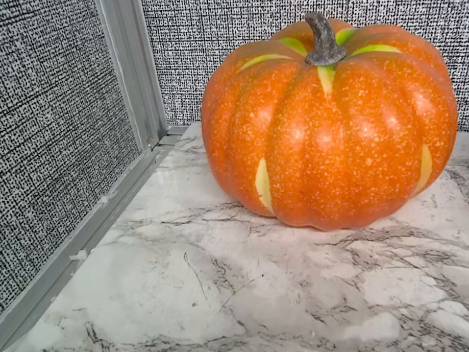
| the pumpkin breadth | 19.1 cm |
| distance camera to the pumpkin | 23.4 cm |
